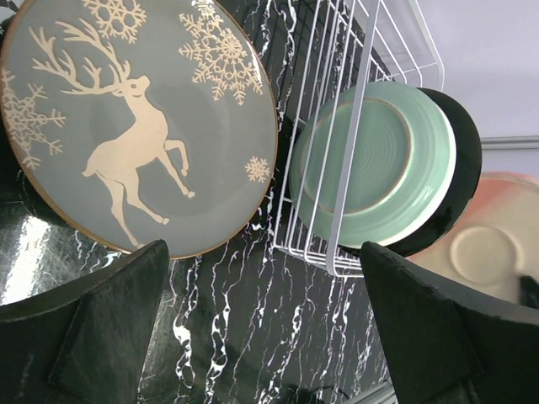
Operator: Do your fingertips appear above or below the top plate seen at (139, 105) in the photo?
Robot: Below.
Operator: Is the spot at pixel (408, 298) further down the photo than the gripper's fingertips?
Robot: Yes.
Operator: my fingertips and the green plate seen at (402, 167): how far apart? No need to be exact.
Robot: About 232 mm.
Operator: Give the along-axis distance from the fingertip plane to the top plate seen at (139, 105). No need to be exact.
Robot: About 129 mm.
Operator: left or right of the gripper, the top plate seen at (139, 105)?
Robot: Left.
